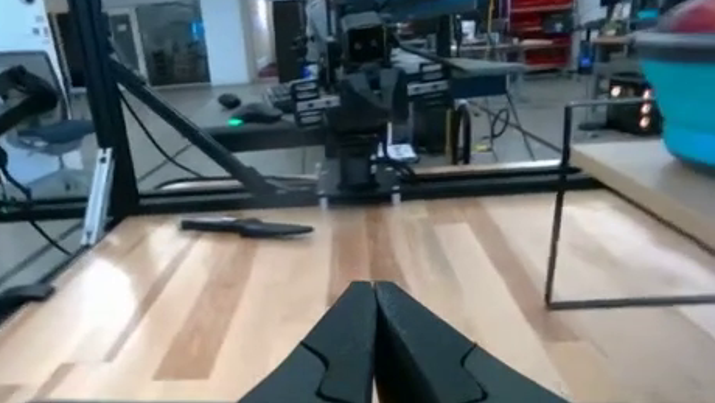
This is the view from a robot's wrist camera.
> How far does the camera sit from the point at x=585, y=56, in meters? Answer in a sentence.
The distance from the camera to the point at x=585, y=56 is 4.259 meters.
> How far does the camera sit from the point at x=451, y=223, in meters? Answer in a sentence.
The distance from the camera to the point at x=451, y=223 is 0.671 meters.
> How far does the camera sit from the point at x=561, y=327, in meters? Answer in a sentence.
The distance from the camera to the point at x=561, y=327 is 0.432 meters.
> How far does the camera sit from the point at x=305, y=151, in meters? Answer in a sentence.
The distance from the camera to the point at x=305, y=151 is 1.082 meters.
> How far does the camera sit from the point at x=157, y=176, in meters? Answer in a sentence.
The distance from the camera to the point at x=157, y=176 is 0.839 meters.
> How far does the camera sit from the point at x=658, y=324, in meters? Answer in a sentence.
The distance from the camera to the point at x=658, y=324 is 0.430 meters.
